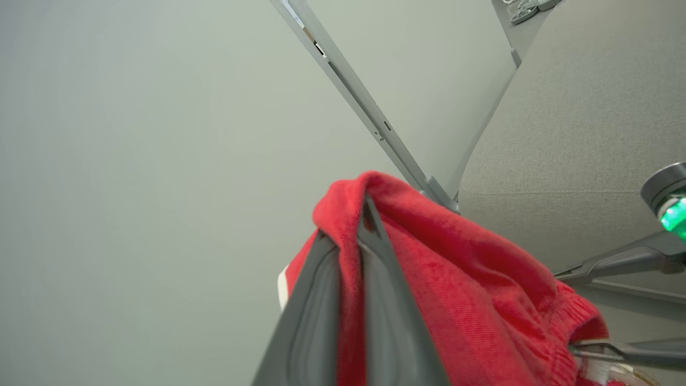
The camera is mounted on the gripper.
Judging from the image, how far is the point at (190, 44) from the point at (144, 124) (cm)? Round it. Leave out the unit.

19

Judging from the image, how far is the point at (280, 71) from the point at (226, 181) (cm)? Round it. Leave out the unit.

30

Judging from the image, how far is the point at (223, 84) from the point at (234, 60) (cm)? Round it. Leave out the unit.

6

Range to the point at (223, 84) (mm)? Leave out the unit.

572

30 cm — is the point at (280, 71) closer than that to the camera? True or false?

false

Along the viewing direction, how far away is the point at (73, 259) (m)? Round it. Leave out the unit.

0.44

